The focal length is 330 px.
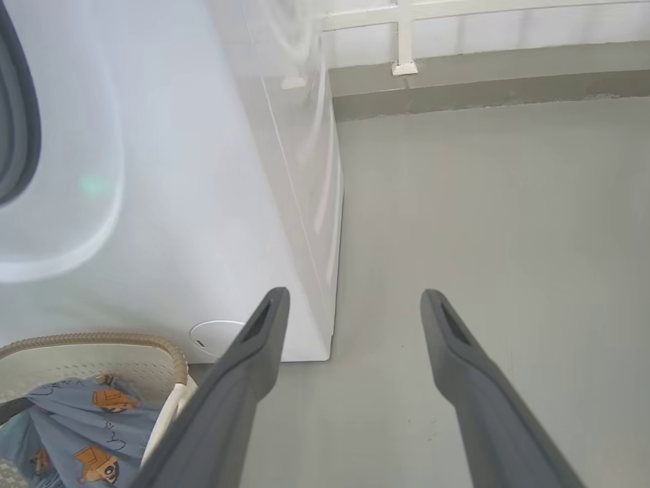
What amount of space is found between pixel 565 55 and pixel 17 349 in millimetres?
1309

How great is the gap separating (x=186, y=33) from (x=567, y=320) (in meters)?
0.500

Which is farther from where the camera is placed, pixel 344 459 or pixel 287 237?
pixel 344 459

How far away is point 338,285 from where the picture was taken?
1.705 ft

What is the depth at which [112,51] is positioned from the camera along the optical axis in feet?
0.595

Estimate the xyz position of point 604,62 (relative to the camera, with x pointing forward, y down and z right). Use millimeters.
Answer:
(810, -488, 747)

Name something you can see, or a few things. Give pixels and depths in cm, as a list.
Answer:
- grey gasket (22, 135): 24.0 cm
- washing machine (181, 169): 23.1 cm

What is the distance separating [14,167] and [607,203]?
0.794 metres

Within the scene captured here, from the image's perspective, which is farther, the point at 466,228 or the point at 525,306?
the point at 466,228

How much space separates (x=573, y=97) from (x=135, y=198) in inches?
41.78

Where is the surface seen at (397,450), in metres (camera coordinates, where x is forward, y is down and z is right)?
(0.343, 0.218, 0.076)

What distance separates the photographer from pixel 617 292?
0.422 metres

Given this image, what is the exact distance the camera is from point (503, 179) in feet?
2.109

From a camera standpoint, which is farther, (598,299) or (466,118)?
(466,118)

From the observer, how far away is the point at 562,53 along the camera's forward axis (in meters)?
0.869

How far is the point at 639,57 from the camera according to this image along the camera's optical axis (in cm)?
80.5

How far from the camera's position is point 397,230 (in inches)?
23.08

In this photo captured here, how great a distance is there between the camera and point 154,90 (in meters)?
0.193
